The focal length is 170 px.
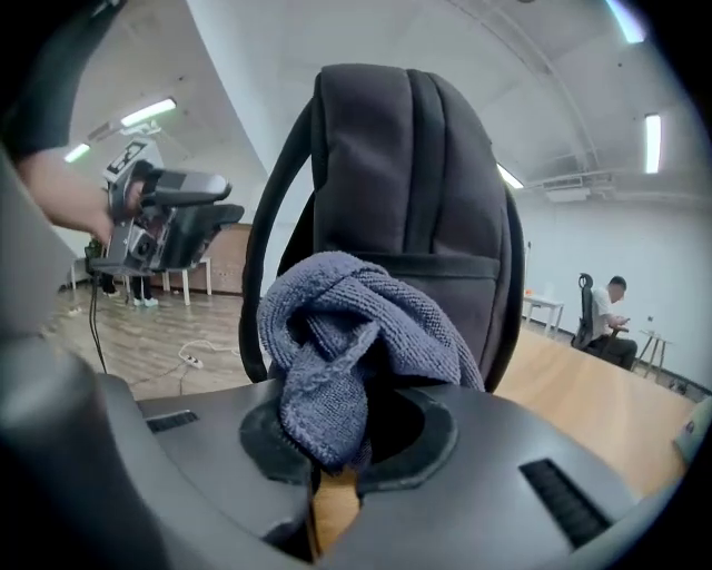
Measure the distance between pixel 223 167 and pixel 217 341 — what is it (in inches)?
124.87

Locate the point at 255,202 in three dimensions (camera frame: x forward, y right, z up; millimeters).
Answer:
(2557, -1705, 1412)

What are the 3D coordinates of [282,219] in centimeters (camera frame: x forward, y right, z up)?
(291.2, -131.7, 117.0)

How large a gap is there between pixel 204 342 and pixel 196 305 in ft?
4.489

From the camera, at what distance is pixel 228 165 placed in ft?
7.882

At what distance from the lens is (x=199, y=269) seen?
2.726m

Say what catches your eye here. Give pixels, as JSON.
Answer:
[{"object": "bunched blue-grey cloth", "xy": [346, 322]}]

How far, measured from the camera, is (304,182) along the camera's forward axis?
9.304 feet

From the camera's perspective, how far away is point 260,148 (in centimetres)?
170.1

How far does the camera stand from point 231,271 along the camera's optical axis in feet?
9.586

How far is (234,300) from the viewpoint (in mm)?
2798

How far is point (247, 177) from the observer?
256.5 cm

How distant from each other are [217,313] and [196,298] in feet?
3.225

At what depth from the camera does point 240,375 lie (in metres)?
1.063
